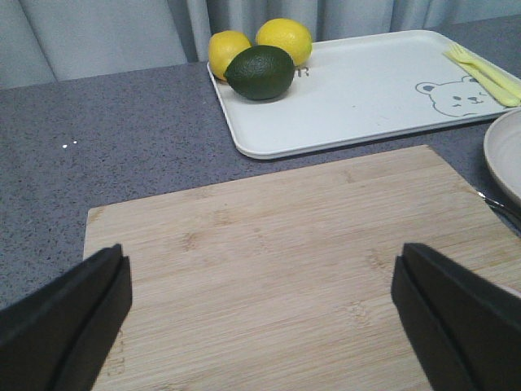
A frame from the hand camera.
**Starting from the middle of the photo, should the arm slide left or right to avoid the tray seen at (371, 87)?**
left

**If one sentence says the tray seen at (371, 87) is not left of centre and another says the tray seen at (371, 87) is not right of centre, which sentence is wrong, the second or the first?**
the second

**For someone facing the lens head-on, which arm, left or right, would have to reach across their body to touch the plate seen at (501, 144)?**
right

